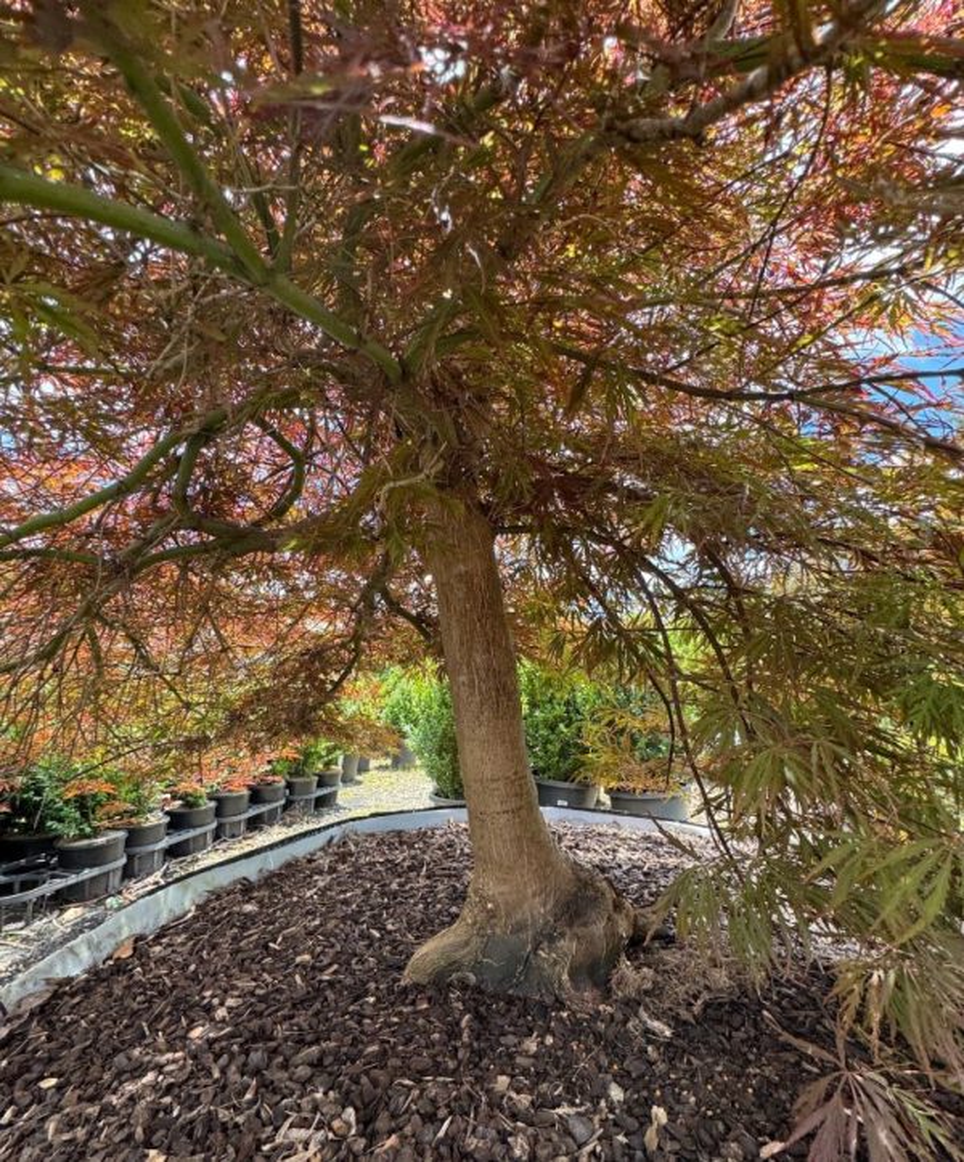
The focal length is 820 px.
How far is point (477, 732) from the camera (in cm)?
235.5
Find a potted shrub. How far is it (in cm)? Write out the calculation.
Position in the image: (558, 735)
Edges: (547, 667), (569, 806)
Size in the image = √((569 − 547)² + (806 − 667)²) = 141 px
True size ≈ 82.2 cm
Distance from the camera = focal length × true size / size in the image = 820 × 82.2 / 141 = 478.0 cm
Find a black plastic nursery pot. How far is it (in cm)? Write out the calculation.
Position in the image: (651, 804)
Edges: (609, 799), (688, 810)
Size in the image = √((688 − 609)² + (810 − 799)²) = 80 px
True size ≈ 44.3 cm
Distance from the camera = focal length × true size / size in the image = 820 × 44.3 / 80 = 454.1 cm
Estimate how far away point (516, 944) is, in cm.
229.6
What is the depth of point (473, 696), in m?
2.352
